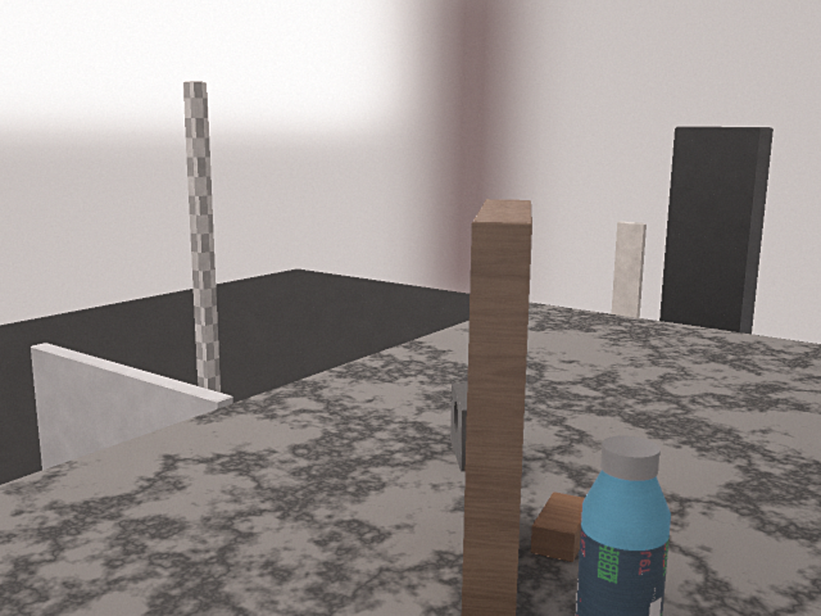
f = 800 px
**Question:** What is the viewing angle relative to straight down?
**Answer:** 77°

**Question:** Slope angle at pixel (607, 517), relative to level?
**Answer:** 68°

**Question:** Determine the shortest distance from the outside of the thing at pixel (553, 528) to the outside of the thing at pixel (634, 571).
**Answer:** 63 mm

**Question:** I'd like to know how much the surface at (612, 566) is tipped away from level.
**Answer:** 90°

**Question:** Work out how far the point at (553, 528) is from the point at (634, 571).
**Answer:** 124 mm

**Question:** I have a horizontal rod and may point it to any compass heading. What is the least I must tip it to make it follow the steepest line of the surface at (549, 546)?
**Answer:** 90°

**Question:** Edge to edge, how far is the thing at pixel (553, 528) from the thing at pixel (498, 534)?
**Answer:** 9 mm

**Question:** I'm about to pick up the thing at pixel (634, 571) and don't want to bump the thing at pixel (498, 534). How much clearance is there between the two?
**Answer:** 34 mm

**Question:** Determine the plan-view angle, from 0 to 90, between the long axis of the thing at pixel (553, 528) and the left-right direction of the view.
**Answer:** 66°

